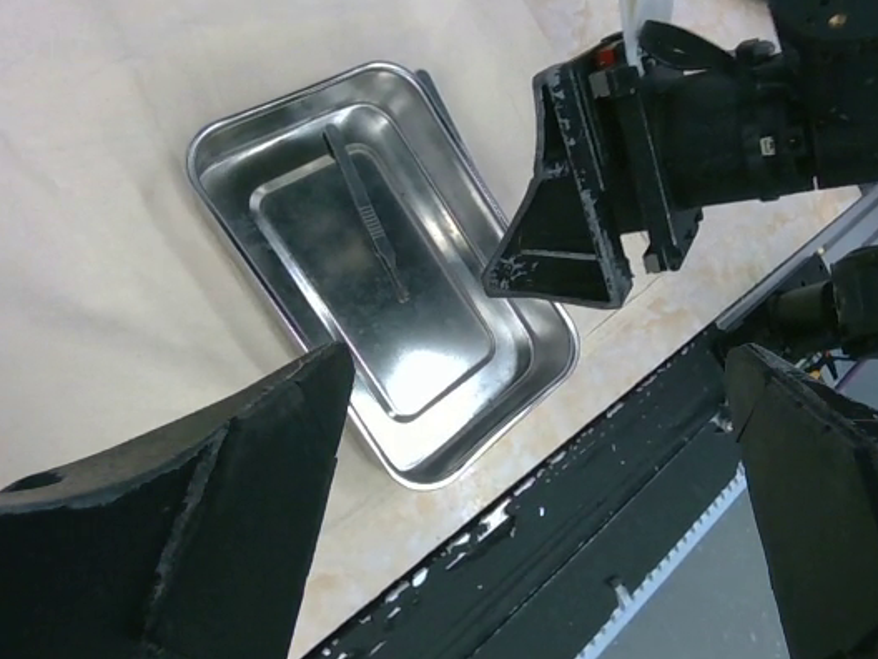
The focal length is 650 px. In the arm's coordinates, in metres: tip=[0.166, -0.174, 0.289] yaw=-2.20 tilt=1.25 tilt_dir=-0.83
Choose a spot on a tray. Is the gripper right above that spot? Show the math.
Tray: at (454, 360)
Where the gripper would land: (304, 442)
Offset right in the picture ~ 0.093 m
Offset up in the picture ~ 0.059 m
Picture right, in the arm's axes = (cos(yaw), sin(yaw)) = (cos(-2.20), sin(-2.20)) = (-0.589, -0.808)
Picture up, in the arm's axes = (-sin(yaw), cos(yaw)) = (0.808, -0.589)
Move = offset right * picture right + offset up * picture up = 0.093 * (-0.589, -0.808) + 0.059 * (0.808, -0.589) = (-0.007, -0.110) m
Goal = tip + move = (0.166, -0.174) + (-0.007, -0.110) = (0.159, -0.284) m
Length of the move = sqrt((-0.007)**2 + (-0.110)**2) = 0.110 m
Lined up (within 0.02 m)? 0.110 >= 0.02, so no
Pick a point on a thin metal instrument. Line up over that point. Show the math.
Thin metal instrument: at (333, 135)
Where the gripper would land: (304, 442)
Offset right in the picture ~ -0.005 m, ignoring height (the point only appears right of the landing spot because of the viewpoint)
Offset up in the picture ~ 0.197 m
Picture right, in the arm's axes = (cos(yaw), sin(yaw)) = (cos(-2.20), sin(-2.20)) = (-0.589, -0.808)
Picture up, in the arm's axes = (-sin(yaw), cos(yaw)) = (0.808, -0.589)
Move = offset right * picture right + offset up * picture up = -0.005 * (-0.589, -0.808) + 0.197 * (0.808, -0.589) = (0.162, -0.112) m
Goal = tip + move = (0.166, -0.174) + (0.162, -0.112) = (0.328, -0.286) m
Length of the move = sqrt(0.162**2 + (-0.112)**2) = 0.197 m
Lined up already (within 0.02 m)? 0.197 >= 0.02, so no
